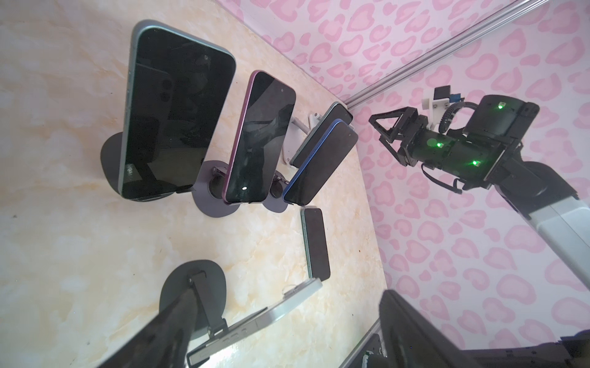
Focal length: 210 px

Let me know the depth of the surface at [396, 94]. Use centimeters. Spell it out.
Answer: Seventy-seven centimetres.
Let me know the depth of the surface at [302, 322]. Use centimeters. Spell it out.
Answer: Thirty-eight centimetres.
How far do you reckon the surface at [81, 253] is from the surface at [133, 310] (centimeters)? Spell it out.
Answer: Seven centimetres.
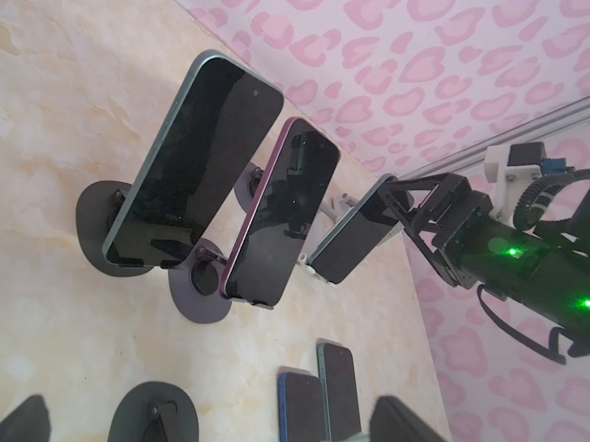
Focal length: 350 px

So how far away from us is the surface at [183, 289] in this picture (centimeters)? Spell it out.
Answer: Thirty-one centimetres.
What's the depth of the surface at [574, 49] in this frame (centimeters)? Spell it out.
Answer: Seventy-one centimetres.
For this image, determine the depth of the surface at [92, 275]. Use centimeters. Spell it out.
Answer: Twenty-four centimetres.
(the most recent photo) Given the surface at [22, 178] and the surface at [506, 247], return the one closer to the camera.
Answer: The surface at [22, 178].
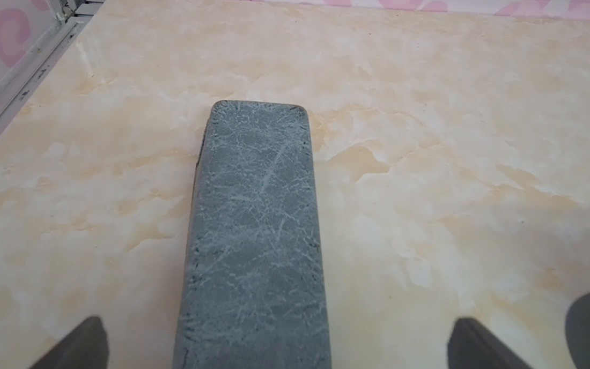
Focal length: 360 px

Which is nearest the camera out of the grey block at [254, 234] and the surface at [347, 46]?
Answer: The grey block at [254, 234].
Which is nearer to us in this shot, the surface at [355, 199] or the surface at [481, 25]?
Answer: The surface at [355, 199].
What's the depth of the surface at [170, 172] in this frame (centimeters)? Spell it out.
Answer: Twenty-four centimetres.
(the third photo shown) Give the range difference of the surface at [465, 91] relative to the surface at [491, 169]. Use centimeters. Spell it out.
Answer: Five centimetres.
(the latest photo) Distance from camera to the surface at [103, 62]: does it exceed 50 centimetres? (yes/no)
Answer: No.
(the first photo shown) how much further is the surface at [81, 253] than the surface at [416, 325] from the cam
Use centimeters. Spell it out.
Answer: Twelve centimetres.
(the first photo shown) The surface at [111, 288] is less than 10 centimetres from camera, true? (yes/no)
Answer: No.
